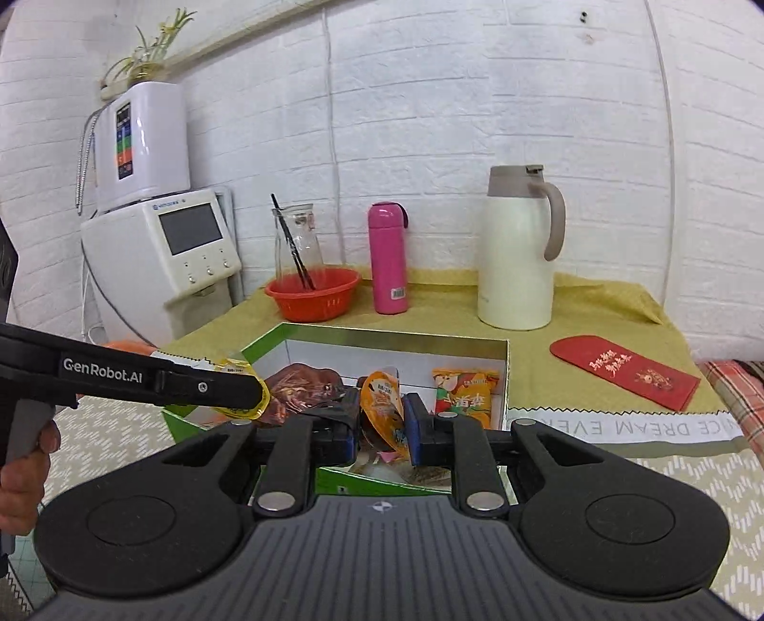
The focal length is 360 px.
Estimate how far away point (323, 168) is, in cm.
70.5
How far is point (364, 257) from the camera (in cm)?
74.4
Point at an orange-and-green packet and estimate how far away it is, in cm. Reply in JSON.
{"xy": [461, 393], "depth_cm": 35.2}
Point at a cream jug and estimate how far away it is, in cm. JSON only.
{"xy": [517, 249], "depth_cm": 51.4}
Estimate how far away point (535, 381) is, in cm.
40.3
